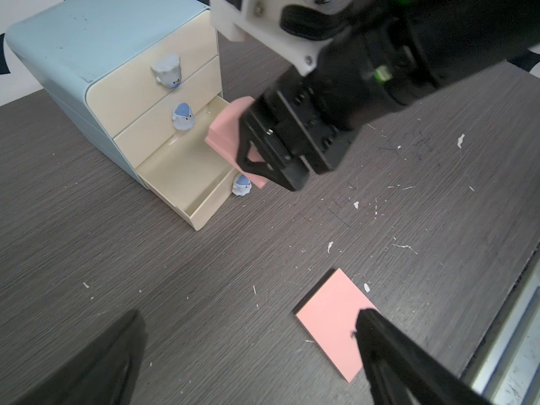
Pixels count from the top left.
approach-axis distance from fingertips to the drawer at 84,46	0.183m
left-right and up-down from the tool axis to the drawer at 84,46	left: 0.149m, up: 0.109m
